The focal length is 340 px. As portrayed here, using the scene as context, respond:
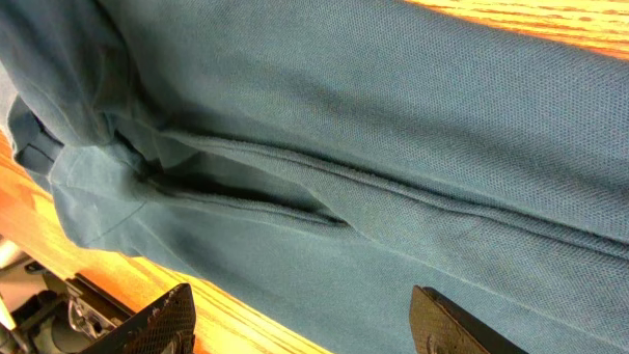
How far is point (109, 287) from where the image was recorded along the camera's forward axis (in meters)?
0.45

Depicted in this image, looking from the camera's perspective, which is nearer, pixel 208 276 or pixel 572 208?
pixel 572 208

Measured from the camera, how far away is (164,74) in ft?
0.71

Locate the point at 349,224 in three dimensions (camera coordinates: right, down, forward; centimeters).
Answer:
(1.8, 2.5, 17.5)

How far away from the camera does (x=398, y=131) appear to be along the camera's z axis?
0.498 ft

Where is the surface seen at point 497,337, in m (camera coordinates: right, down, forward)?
(0.035, 0.031, 0.064)

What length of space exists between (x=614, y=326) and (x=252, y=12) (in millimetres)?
209

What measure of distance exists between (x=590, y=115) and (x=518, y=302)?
83 mm

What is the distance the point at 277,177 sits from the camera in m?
0.20

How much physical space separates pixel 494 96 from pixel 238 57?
128mm

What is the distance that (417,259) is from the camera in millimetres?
161

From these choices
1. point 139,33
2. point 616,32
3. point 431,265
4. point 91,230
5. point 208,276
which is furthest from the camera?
point 91,230

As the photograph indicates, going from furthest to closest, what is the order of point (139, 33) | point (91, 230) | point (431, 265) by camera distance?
point (91, 230)
point (139, 33)
point (431, 265)

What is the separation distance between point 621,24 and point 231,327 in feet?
1.11

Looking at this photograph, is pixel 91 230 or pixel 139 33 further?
pixel 91 230

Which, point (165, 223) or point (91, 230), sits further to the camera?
point (91, 230)

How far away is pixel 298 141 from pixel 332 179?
0.03 m

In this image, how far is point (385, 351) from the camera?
21.7cm

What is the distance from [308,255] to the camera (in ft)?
0.71

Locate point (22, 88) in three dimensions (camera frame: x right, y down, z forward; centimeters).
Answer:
(-19.8, -6.0, 22.4)

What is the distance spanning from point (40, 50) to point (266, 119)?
0.15m

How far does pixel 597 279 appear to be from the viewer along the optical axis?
126 millimetres

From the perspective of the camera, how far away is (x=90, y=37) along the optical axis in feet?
0.72
